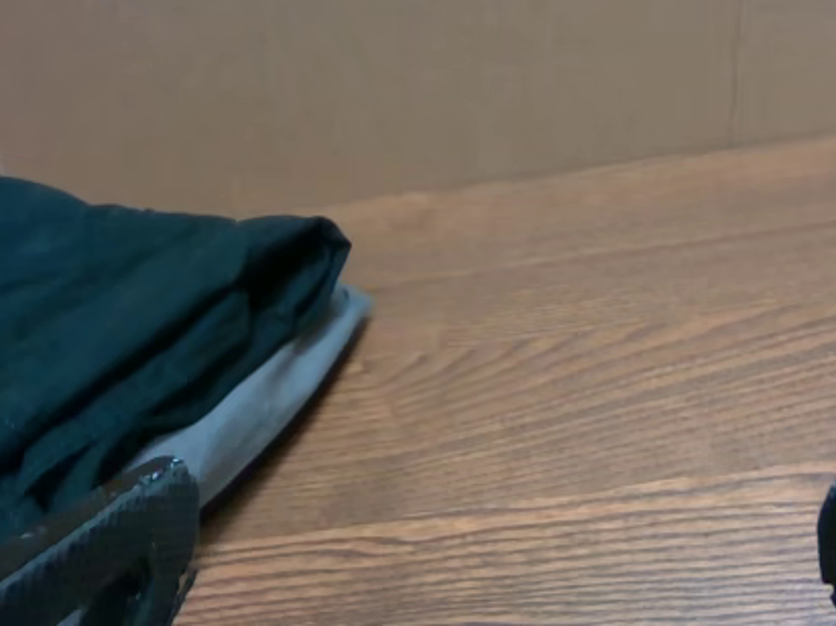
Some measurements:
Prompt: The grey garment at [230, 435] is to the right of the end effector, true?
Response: no

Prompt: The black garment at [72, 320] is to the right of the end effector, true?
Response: no

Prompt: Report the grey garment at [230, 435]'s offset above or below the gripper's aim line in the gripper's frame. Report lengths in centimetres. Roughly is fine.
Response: 13 down

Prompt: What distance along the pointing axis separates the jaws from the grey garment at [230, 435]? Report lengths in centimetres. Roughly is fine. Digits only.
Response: 16

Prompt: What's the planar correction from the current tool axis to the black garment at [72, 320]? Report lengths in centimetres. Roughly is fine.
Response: 20 left and 8 down

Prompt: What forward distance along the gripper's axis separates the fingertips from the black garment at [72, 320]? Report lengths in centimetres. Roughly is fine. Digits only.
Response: 19

